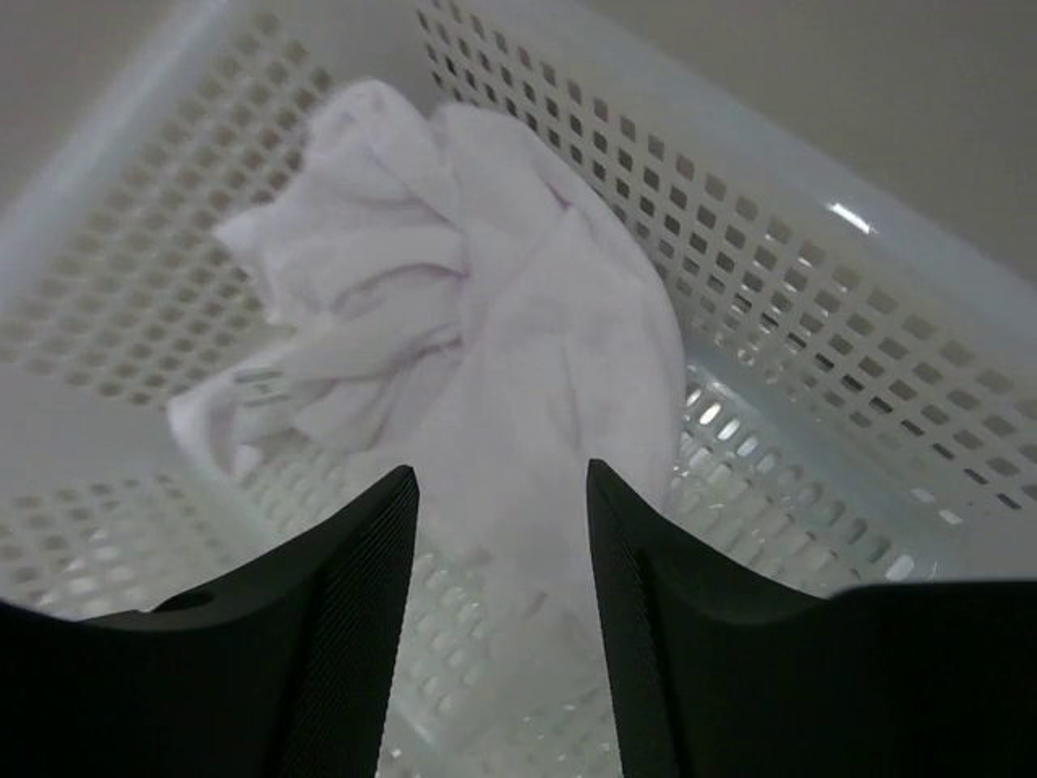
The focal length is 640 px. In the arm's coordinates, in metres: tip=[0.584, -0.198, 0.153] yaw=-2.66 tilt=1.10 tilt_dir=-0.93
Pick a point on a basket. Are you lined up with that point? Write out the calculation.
Basket: at (859, 444)
Going straight down, the gripper lands at: (592, 496)
Offset right in the image ≈ 0.096 m
Offset up in the image ≈ 0.014 m
Image right, in the arm's axes = (cos(yaw), sin(yaw)) = (cos(-2.66), sin(-2.66)) = (-0.886, -0.463)
Image up, in the arm's axes = (-sin(yaw), cos(yaw)) = (0.463, -0.886)
Move = offset right × image right + offset up × image up = 0.096 × (-0.886, -0.463) + 0.014 × (0.463, -0.886) = (-0.079, -0.057) m
Target = tip + move = (0.584, -0.198) + (-0.079, -0.057) = (0.505, -0.255) m
Length of the move = √((-0.079)² + (-0.057)²) = 0.097 m
Lined up (within 0.02 m)? 0.097 ≥ 0.02, so no
